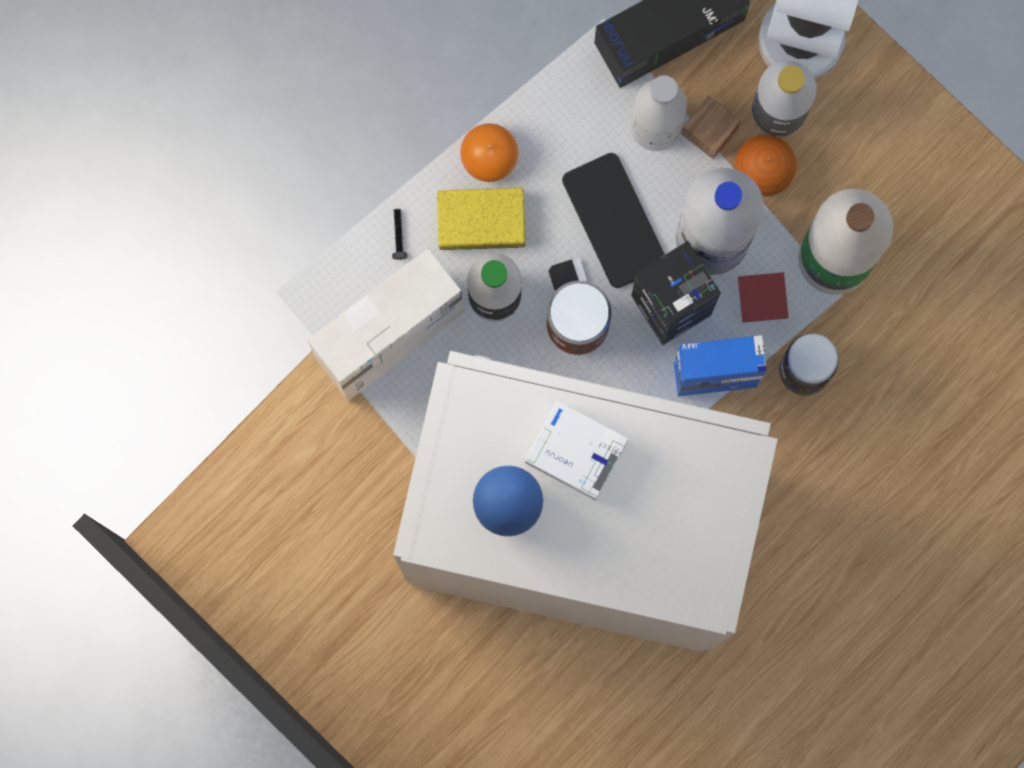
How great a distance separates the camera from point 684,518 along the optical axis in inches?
146.30

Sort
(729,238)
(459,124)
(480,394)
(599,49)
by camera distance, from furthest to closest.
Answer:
(459,124), (599,49), (729,238), (480,394)

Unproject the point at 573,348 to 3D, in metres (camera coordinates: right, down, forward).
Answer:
(0.072, -0.041, 4.152)

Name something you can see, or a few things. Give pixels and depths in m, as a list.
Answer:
- phone (612, 218): 4.225 m
- jar (808, 364): 4.091 m

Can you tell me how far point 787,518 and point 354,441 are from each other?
0.517 metres

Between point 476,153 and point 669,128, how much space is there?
0.236 m

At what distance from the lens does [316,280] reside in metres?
4.224

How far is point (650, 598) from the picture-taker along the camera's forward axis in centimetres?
370.7

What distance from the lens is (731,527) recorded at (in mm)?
3715

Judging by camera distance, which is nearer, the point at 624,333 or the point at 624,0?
the point at 624,333

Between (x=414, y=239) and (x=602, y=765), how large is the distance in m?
0.658

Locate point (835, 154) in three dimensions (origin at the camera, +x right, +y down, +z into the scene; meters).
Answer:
(0.384, -0.273, 4.242)

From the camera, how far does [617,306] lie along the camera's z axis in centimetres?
422.1

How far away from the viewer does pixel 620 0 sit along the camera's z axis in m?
5.101

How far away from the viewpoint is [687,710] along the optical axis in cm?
416.8

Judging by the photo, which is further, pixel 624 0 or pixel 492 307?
pixel 624 0

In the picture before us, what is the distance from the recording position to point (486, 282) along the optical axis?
4.038 m

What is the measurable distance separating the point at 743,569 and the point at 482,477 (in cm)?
29.0
